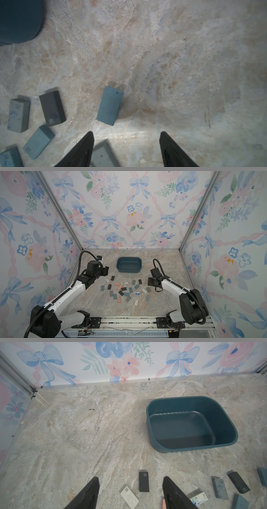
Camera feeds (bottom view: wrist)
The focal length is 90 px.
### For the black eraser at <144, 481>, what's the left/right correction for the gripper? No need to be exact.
3 cm to the right

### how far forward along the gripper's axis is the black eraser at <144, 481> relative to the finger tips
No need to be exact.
10 cm

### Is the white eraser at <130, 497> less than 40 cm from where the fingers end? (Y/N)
Y

